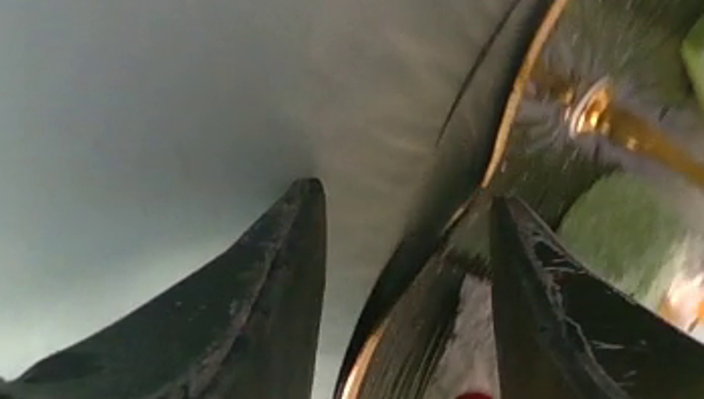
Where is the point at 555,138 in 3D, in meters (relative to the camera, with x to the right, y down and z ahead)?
(0.046, -0.014, 0.193)

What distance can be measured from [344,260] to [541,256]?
0.06 m

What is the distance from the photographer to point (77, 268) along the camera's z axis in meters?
0.12

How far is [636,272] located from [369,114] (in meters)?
0.10

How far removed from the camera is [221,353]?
8.3 centimetres

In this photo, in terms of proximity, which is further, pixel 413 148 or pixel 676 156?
pixel 676 156

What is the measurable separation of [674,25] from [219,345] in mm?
164

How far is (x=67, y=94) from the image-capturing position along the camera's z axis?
0.10 m

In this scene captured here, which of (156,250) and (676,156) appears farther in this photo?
(676,156)

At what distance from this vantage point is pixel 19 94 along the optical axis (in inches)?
3.75

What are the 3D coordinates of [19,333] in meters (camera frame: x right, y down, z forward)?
(-0.043, 0.017, 0.119)

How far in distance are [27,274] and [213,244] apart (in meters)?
0.03

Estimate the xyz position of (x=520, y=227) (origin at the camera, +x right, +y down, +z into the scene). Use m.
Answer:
(0.024, 0.004, 0.121)

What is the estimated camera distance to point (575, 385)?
0.07 meters

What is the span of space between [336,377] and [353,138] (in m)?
0.06

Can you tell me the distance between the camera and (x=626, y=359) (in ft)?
0.26

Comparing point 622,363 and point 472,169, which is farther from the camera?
point 472,169

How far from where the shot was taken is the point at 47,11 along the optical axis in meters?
0.09

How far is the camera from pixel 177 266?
5.30 inches

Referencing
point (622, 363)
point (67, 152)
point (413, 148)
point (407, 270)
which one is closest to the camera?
point (622, 363)

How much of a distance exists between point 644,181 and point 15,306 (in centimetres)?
16.2

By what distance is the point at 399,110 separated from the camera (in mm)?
149

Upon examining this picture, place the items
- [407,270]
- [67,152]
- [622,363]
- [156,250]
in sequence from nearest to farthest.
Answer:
[622,363]
[67,152]
[156,250]
[407,270]
